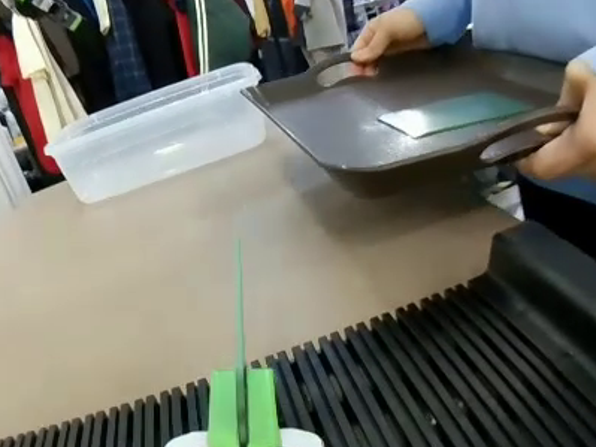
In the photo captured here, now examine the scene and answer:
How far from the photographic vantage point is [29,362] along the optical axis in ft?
1.288

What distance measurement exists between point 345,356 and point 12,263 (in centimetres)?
51.7

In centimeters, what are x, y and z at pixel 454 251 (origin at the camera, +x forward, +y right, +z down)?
(38.7, 11.6, 2.0)

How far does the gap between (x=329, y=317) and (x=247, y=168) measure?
0.384 metres

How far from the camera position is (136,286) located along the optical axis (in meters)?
0.470

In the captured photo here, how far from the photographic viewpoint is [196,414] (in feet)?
0.875

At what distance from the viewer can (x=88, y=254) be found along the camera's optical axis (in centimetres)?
57.6

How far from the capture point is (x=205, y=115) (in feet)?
2.356

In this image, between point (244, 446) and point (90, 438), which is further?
point (90, 438)

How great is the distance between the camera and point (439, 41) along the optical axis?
64.4 centimetres

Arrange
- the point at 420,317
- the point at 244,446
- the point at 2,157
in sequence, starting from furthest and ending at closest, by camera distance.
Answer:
the point at 2,157 → the point at 420,317 → the point at 244,446

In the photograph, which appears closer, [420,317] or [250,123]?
[420,317]

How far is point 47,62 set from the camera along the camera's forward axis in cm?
175.9

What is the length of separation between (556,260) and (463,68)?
39.4 centimetres

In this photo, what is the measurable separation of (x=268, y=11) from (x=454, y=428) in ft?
11.599

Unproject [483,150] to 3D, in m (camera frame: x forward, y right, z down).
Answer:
(0.343, 0.123, -0.049)

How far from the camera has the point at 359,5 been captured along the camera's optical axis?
23.925ft

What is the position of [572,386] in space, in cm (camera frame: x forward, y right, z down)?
(22.1, 12.9, 7.3)

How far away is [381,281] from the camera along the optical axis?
14.87 inches

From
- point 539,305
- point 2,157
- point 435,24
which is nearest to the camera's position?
point 539,305

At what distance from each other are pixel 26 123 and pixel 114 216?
5.225 ft

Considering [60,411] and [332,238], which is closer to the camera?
[60,411]

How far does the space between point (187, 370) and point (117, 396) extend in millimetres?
51
